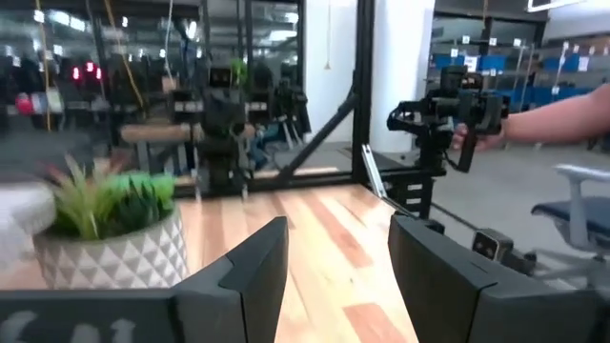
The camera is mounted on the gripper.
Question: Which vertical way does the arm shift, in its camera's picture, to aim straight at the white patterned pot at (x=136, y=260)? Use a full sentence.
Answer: To face the white patterned pot at (x=136, y=260) head-on, the arm should shift in its camera frame down.

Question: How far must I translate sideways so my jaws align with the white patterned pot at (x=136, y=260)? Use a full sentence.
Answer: The lateral shift required before the jaws line up with the white patterned pot at (x=136, y=260) is 0.17 m left.

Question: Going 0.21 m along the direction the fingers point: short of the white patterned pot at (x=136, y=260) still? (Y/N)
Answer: N

